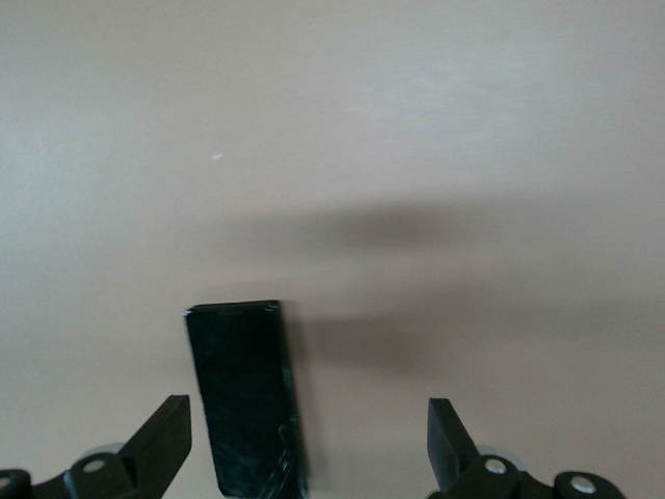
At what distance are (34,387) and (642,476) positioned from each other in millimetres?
460

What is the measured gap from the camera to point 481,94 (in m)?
0.226

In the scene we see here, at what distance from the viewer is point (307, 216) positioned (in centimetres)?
26.1

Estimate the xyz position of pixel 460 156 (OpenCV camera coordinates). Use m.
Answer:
(0.073, -0.057, 0.236)

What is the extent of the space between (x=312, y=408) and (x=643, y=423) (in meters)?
0.216

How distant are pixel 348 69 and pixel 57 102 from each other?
0.201 meters

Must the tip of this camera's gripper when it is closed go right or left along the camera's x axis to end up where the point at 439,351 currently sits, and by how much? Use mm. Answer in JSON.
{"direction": "right", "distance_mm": 78}

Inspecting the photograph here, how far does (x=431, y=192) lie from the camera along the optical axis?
244 millimetres

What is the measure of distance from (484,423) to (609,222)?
150mm

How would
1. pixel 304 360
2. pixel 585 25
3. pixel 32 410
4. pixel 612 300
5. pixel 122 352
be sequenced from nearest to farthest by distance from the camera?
pixel 585 25
pixel 612 300
pixel 304 360
pixel 122 352
pixel 32 410

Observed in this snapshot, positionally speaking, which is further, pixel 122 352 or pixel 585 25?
pixel 122 352

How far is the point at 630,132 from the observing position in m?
0.218

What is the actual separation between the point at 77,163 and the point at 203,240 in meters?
0.105

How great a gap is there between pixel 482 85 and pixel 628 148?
0.087 m

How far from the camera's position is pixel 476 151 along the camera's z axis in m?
0.234

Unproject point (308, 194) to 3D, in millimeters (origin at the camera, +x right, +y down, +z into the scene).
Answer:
(-18, -38, 258)

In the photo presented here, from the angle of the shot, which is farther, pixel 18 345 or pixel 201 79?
pixel 18 345

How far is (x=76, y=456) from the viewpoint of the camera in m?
0.345

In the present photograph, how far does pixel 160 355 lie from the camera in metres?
0.306

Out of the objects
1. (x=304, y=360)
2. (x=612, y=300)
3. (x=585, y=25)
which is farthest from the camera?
(x=304, y=360)

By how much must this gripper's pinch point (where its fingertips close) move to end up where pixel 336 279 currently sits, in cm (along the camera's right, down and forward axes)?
(1.1, -4.6, 10.3)

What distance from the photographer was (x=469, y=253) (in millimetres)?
248

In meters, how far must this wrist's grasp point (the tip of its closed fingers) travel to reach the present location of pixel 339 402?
0.132

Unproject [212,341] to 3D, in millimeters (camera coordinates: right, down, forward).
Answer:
(-87, 61, 282)

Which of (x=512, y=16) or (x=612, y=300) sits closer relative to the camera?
(x=512, y=16)

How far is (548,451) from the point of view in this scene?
26.8 centimetres

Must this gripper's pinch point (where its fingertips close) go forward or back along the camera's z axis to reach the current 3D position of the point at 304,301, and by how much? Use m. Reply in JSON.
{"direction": "forward", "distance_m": 0.111}
